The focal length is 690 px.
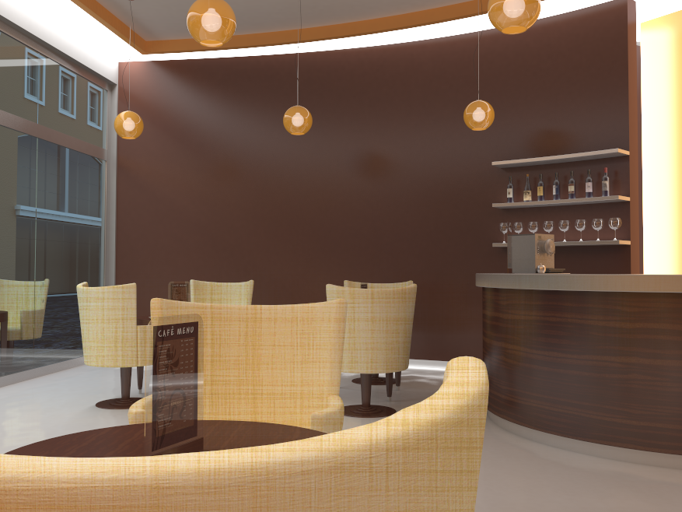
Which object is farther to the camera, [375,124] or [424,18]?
[375,124]

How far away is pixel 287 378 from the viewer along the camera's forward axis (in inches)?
104

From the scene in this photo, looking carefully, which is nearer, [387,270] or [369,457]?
[369,457]

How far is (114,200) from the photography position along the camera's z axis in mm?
8774

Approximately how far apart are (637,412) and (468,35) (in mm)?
5056

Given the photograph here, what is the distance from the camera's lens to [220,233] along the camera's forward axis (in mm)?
8599

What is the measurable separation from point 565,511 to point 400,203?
16.9 ft

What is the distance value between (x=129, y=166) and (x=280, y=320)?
674 cm

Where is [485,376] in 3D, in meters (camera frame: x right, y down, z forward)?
(0.16, 0.13, 0.77)

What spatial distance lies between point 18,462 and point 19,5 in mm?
7330

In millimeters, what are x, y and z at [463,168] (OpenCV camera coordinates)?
(1373, -985, 7759)

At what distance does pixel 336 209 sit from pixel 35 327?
11.7 ft

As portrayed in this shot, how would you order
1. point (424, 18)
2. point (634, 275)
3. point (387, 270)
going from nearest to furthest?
1. point (634, 275)
2. point (424, 18)
3. point (387, 270)

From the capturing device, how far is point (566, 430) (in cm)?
430

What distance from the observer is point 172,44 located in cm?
857

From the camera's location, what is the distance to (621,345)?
4.07m

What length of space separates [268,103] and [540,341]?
521 centimetres

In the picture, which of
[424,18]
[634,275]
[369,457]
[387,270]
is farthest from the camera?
[387,270]

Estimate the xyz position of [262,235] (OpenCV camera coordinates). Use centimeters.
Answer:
(-97, -26, 851)

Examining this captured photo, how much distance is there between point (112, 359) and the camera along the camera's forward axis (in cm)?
545

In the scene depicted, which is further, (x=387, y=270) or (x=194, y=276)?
(x=194, y=276)

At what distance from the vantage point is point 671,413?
3.93 m

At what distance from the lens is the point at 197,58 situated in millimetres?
8699
